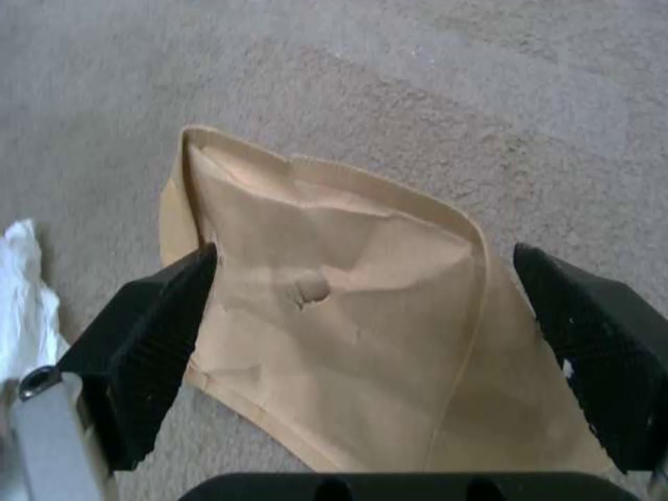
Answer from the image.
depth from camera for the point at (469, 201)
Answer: 20.3 cm
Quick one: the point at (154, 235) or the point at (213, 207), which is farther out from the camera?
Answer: the point at (154, 235)
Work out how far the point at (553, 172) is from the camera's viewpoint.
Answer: 20.1 cm
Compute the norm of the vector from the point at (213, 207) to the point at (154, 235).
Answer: 9.2 cm
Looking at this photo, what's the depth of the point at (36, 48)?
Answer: 31.5 cm
